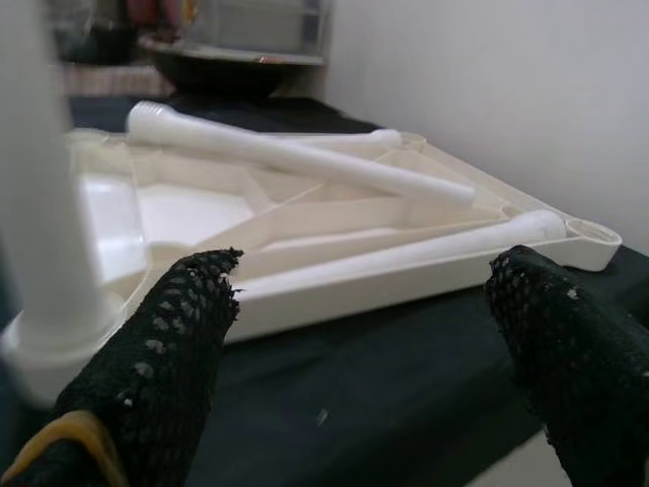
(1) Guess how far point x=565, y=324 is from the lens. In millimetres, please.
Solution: About 72 mm from the camera.
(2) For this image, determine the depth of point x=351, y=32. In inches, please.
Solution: Roughly 33.9 in.
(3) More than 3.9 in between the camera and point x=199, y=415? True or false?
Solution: false
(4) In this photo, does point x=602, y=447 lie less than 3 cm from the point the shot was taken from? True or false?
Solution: false
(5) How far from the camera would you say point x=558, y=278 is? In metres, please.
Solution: It's roughly 0.079 m from the lens.
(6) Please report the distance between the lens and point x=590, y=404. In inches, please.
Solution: Depth: 2.6 in.
